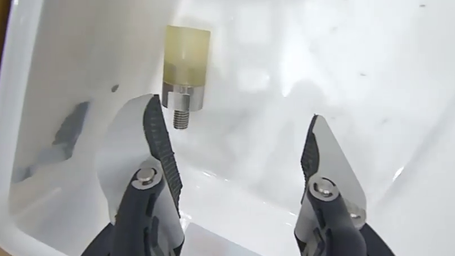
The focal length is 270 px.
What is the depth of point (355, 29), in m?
0.149
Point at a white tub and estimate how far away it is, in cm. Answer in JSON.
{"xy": [3, 135], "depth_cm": 8.7}
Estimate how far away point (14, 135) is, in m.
0.089
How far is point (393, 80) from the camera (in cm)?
15.4
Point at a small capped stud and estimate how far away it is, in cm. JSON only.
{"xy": [185, 67], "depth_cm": 14.7}
